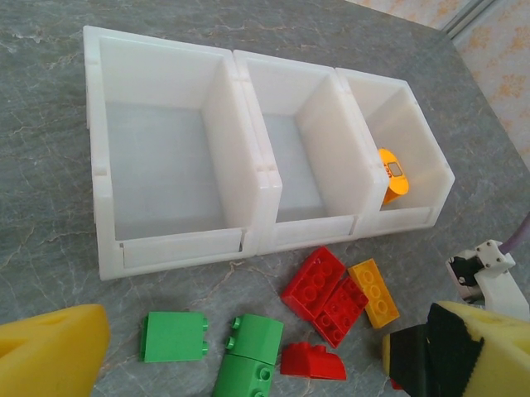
From the camera's view, does putting your hand on the right side of the green block at pixel (x=171, y=334) and pushing move the green block at pixel (x=171, y=334) toward the green brick at pixel (x=254, y=339)?
Options: yes | no
no

Should an alarm that triggers when the green block at pixel (x=171, y=334) is right of the gripper in the camera view stay silent?
Options: no | yes
yes

